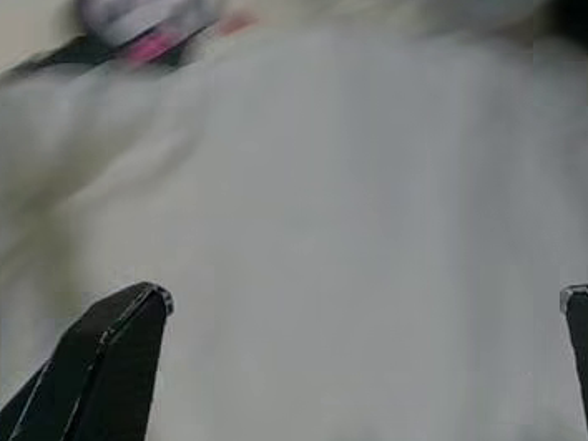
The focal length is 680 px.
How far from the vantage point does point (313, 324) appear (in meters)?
0.328

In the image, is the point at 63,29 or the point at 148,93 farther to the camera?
the point at 63,29

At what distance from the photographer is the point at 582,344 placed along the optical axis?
0.107 m

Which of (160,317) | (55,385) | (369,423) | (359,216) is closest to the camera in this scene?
(55,385)

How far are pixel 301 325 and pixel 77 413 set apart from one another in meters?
0.256

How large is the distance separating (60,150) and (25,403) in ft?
1.263

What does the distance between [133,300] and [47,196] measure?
350 mm

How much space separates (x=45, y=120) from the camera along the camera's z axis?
43.8cm

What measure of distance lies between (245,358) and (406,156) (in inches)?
5.98

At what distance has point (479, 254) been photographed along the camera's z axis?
339 millimetres

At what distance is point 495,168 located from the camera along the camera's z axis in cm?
37.6

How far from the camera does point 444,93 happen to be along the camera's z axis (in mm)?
444

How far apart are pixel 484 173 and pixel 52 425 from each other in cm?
33.1

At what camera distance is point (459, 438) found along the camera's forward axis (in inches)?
11.26

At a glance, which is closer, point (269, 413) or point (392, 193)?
point (269, 413)

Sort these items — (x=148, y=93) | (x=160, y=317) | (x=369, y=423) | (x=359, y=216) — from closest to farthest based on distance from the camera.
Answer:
1. (x=160, y=317)
2. (x=369, y=423)
3. (x=359, y=216)
4. (x=148, y=93)

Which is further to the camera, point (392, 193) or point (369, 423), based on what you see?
point (392, 193)

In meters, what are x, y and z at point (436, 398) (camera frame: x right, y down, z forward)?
(0.063, 0.079, 0.298)

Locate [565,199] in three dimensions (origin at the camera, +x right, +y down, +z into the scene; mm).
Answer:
(145, -11, 358)

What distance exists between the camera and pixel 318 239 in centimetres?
36.4

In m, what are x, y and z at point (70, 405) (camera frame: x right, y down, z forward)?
(-0.025, 0.021, 0.077)

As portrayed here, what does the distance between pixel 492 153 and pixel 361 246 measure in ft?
0.326

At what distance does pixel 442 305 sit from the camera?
0.324 meters
